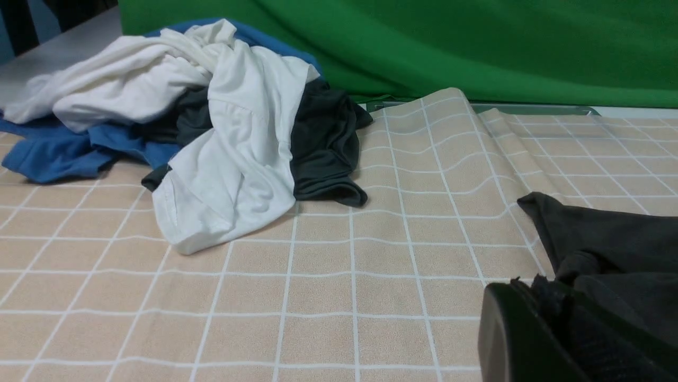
Tell me the distance from the viewpoint to the point at <12, 347>. Use mm. Return JSON.

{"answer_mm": 286}

depth from camera for the point at <606, 334>
Use mm. Return JSON.

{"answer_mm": 92}

How far is the point at <631, 205> from me, looking through this camera? Use mm. Return JSON.

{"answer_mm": 425}

Is it more than 300 millimeters from the camera to the point at <520, 35>? Return JSON.

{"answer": true}

